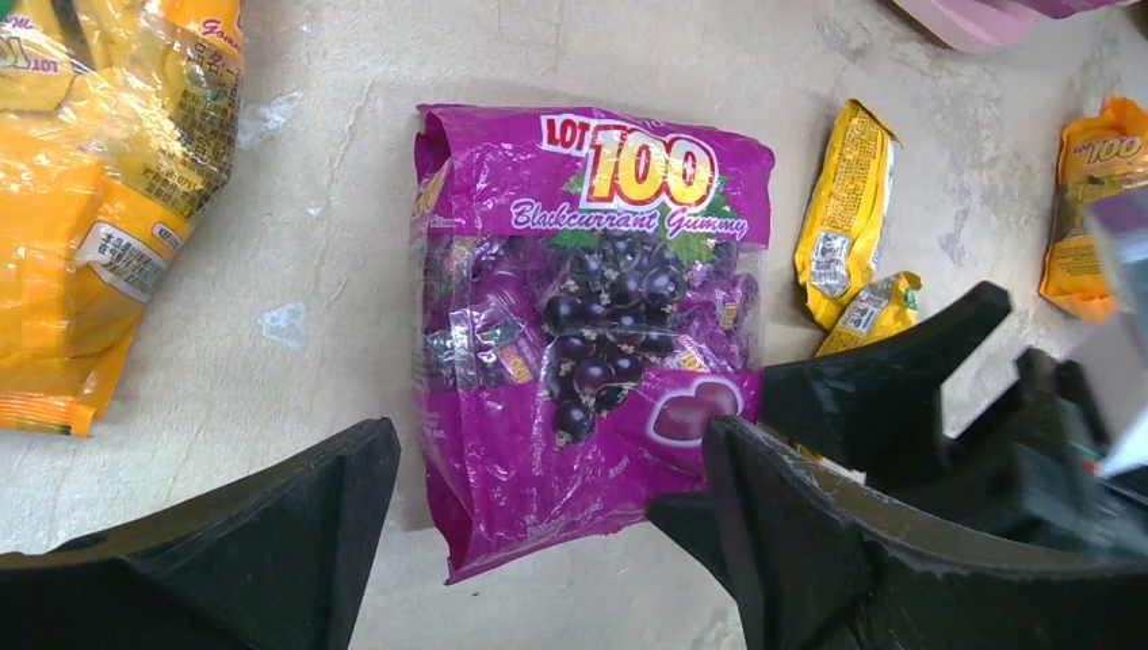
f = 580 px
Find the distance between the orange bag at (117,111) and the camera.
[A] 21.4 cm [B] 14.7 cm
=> B
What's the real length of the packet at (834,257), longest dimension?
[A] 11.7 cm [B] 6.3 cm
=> A
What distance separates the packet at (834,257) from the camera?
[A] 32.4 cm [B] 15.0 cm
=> A
